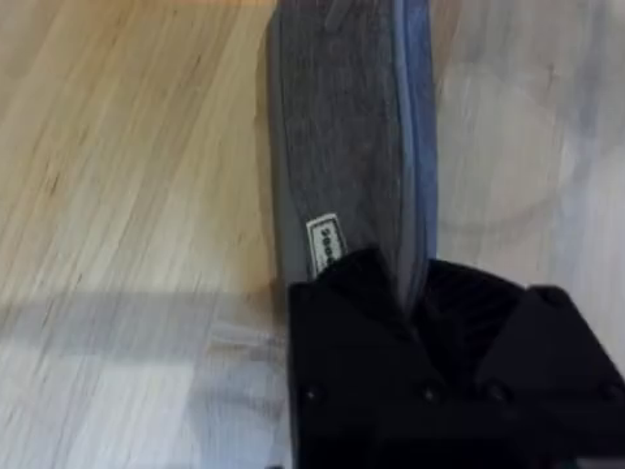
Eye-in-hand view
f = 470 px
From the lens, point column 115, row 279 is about 23.6 centimetres away.
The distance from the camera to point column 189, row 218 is 25.3 centimetres.
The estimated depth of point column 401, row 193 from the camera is 18.6 centimetres.
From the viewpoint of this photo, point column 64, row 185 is 24.0 centimetres away.
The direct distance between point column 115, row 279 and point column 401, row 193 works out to 14.9 centimetres.
